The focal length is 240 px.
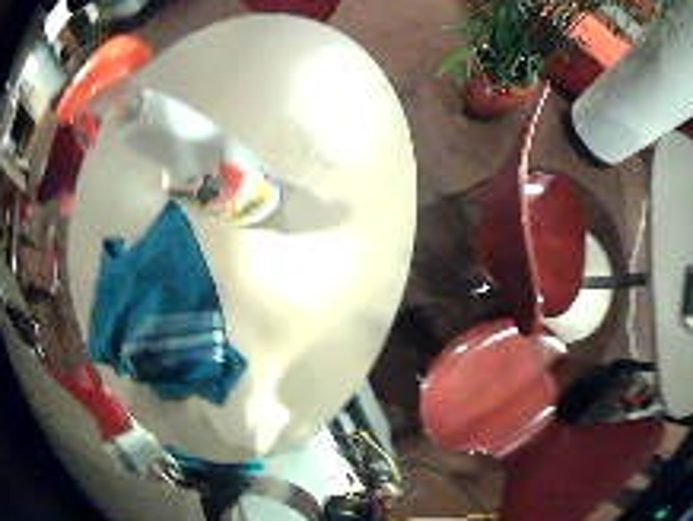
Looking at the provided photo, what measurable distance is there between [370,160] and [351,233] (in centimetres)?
11.0

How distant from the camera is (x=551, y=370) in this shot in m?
0.55

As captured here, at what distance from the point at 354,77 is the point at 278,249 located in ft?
1.02

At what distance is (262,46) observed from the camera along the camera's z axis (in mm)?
391

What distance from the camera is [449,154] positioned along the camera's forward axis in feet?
3.64

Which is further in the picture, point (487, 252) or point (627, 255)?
point (627, 255)

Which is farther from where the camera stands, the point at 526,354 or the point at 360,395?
the point at 360,395

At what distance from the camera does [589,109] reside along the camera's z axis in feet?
2.47

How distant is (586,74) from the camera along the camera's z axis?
80.3 cm

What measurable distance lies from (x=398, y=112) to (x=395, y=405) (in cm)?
116.7

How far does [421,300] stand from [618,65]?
1.72 meters

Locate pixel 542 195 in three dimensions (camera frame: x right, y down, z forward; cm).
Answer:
(63.6, -19.7, 58.9)

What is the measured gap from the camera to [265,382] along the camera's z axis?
324mm

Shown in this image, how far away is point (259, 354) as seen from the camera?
1.080ft

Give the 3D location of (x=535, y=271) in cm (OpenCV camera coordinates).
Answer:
(24.7, 2.6, 25.5)

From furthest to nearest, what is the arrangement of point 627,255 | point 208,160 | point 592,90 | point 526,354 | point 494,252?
point 627,255 > point 592,90 > point 526,354 > point 494,252 > point 208,160

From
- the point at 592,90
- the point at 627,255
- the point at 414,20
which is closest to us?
the point at 592,90

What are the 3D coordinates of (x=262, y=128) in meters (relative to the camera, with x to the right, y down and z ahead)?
(-0.151, -0.206, 0.362)

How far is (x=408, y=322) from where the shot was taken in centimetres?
106.7

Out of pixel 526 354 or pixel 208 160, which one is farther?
pixel 526 354

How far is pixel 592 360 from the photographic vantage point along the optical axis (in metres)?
0.92

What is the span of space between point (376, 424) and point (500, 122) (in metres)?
1.72

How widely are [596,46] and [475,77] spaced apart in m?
1.58
